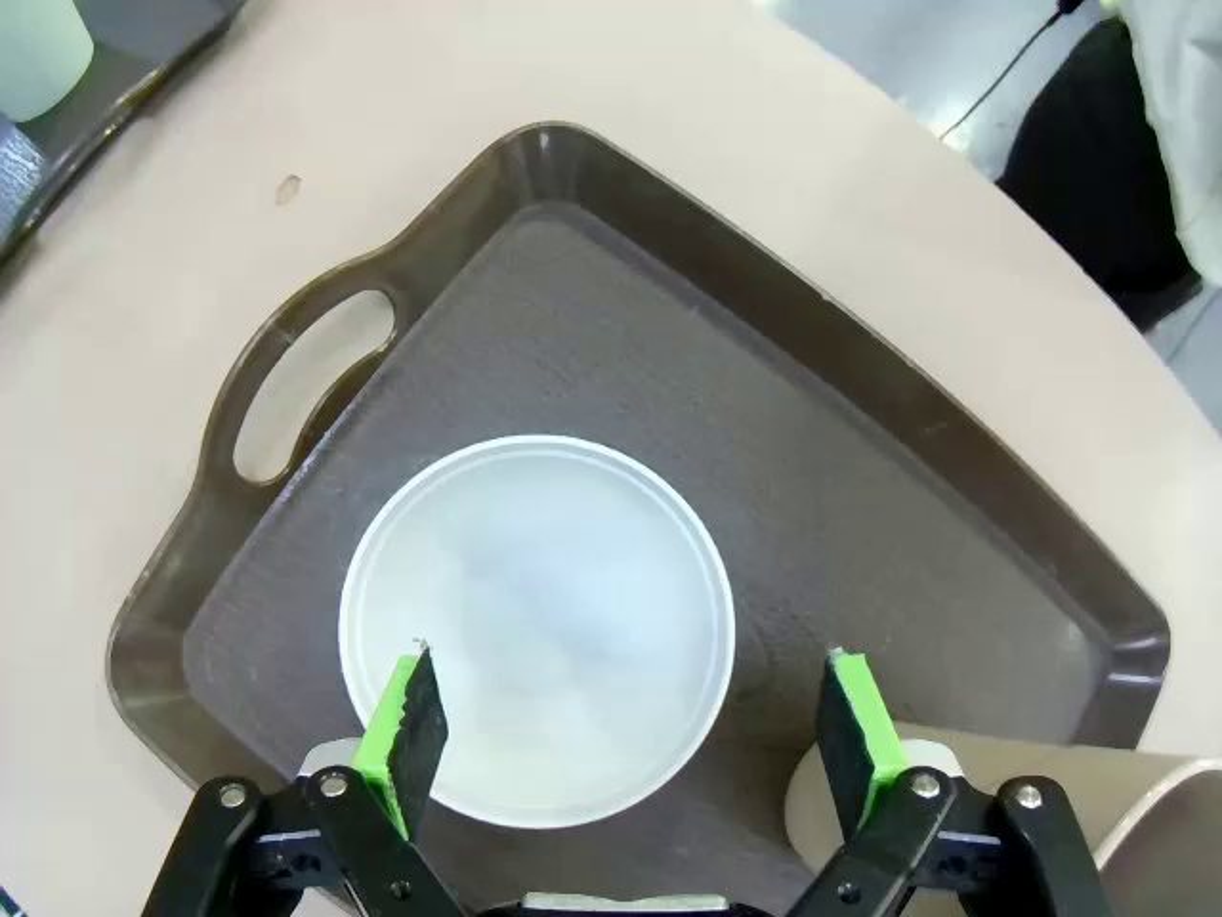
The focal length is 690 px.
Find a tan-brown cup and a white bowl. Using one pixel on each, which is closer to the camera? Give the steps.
Tan-brown cup: pixel (1100, 776), depth ≈ 11.3 cm
White bowl: pixel (545, 612), depth ≈ 23.1 cm
Depths: 11.3 < 23.1
Answer: tan-brown cup
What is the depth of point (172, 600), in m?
0.216
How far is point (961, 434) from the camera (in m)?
0.257
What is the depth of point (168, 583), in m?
0.213
